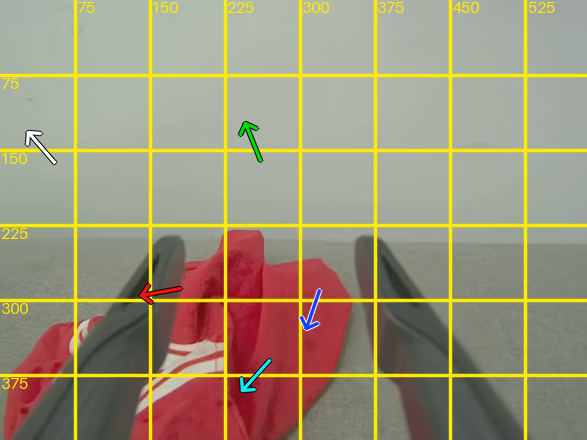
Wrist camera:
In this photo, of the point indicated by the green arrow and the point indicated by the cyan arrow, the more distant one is the point indicated by the green arrow.
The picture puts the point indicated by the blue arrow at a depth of 29.2 cm.
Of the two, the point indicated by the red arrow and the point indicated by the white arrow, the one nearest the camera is the point indicated by the red arrow.
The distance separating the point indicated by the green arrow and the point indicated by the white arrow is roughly 36.0 cm.
